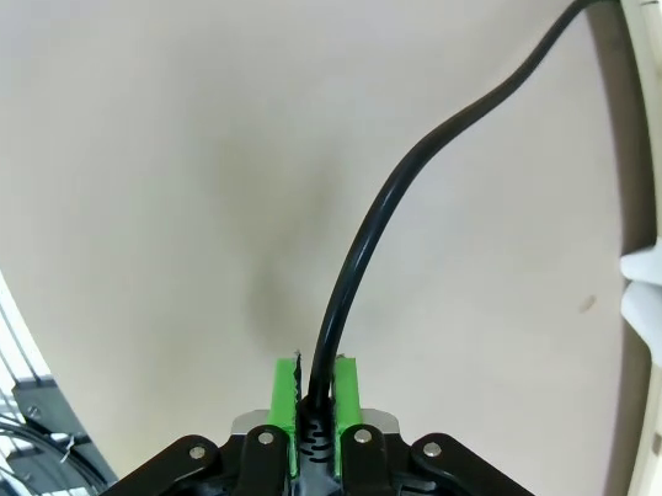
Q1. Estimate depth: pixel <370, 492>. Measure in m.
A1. about 0.082 m

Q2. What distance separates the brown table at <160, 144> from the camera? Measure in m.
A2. about 0.213 m

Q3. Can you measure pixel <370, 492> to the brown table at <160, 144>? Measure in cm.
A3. about 19.3 cm

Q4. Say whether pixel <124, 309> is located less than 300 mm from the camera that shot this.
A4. yes

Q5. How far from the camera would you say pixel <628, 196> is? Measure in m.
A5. about 0.265 m

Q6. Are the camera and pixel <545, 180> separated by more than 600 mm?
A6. no

